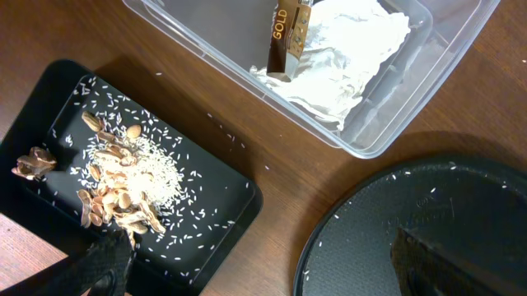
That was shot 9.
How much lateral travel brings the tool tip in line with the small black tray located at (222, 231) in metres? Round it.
Left: 0.05 m
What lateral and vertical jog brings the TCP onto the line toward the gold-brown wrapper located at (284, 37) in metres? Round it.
Right: 0.02 m / up: 0.05 m
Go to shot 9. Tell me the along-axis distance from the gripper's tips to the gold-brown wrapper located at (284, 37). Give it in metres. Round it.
0.22 m
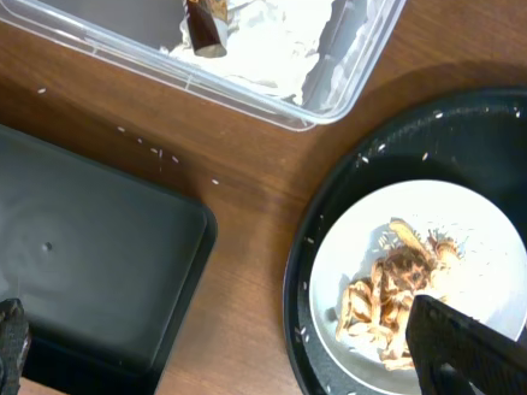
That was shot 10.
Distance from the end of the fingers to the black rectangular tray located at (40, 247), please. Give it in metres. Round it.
0.30 m
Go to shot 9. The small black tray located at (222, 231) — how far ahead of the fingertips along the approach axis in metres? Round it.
0.18 m
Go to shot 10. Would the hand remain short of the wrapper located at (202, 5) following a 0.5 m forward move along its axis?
No
